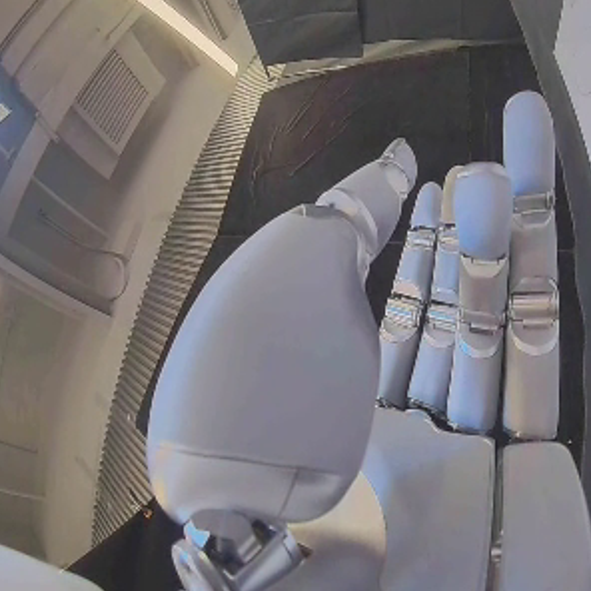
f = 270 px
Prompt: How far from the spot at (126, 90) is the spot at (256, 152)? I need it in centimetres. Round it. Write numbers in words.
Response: one hundred fifteen centimetres

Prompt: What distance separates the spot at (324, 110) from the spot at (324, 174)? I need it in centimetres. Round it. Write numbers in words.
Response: thirty-one centimetres

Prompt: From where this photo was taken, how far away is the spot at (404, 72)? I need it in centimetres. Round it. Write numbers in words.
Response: eighty-nine centimetres

